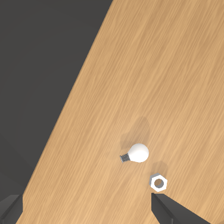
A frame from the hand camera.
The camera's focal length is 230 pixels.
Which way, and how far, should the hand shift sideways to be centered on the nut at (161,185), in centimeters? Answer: Should be 12.8 centimeters to the right.
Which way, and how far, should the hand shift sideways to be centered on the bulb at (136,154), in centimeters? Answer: Should be 8.0 centimeters to the right.
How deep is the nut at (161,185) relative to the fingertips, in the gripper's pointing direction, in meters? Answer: Roughly 0.266 meters ahead of the tips.
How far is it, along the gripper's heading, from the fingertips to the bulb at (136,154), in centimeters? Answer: 24.5 centimeters.
